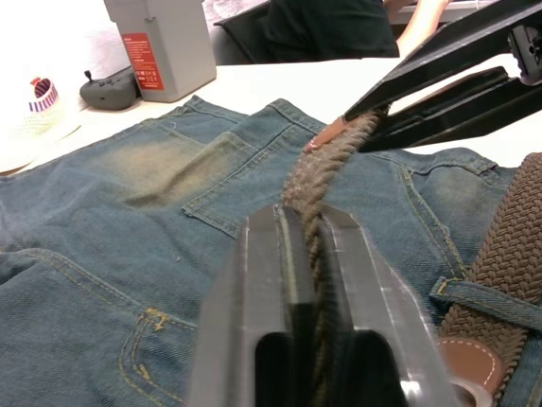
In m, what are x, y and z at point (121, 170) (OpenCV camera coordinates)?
(-0.154, -0.034, 0.384)

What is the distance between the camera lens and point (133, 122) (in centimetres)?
51.8

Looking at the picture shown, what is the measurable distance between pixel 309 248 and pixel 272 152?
29.6 centimetres

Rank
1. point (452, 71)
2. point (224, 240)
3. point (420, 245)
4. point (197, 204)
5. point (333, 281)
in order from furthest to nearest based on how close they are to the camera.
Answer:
point (197, 204) > point (224, 240) > point (420, 245) > point (452, 71) > point (333, 281)

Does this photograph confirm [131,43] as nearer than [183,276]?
No

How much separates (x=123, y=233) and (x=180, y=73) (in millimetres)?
351

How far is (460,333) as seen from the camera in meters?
0.166

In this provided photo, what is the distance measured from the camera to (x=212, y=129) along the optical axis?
443 millimetres

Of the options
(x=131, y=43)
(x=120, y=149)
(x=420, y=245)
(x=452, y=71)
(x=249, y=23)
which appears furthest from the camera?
(x=249, y=23)

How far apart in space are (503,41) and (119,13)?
1.748 ft

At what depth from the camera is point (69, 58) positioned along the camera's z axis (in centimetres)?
56.4

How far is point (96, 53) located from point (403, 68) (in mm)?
616

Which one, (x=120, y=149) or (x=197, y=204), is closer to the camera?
(x=197, y=204)

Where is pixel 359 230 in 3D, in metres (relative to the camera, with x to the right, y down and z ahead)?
(0.018, 0.005, 0.074)

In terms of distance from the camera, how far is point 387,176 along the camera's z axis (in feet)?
0.993

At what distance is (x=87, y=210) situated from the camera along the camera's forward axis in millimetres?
306

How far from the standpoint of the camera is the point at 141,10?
1.626 ft

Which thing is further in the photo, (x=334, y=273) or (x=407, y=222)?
(x=407, y=222)

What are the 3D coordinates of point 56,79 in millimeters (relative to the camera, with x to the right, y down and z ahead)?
(-317, -183, 547)

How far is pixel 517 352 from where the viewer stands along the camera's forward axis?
15.5 cm

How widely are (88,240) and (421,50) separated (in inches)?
9.86

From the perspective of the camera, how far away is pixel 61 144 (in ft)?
1.576

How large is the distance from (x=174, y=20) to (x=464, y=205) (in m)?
0.473
